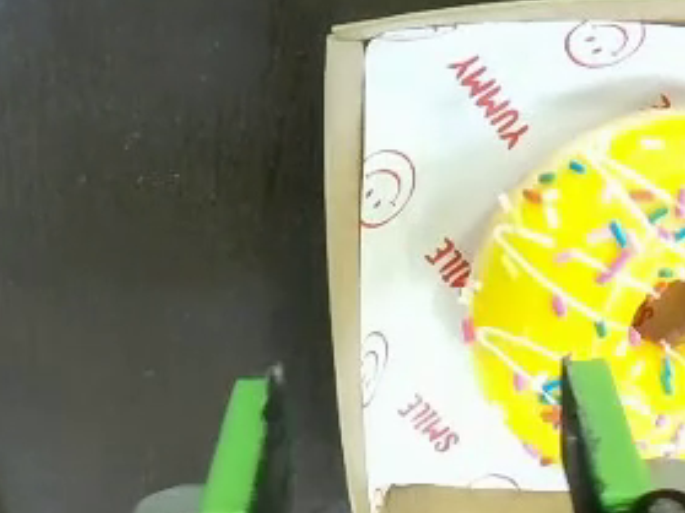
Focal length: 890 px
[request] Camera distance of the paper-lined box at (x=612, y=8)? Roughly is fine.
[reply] 7 inches
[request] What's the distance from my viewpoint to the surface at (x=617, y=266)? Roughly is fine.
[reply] 7 inches
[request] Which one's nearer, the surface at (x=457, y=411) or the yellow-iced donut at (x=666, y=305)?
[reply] the yellow-iced donut at (x=666, y=305)
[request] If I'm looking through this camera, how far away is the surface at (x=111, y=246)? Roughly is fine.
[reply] 8 inches
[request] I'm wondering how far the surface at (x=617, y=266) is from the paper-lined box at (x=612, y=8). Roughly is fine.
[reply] 2 inches
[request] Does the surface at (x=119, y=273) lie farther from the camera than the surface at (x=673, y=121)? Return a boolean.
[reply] true
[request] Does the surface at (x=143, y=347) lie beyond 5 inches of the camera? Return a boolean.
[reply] true
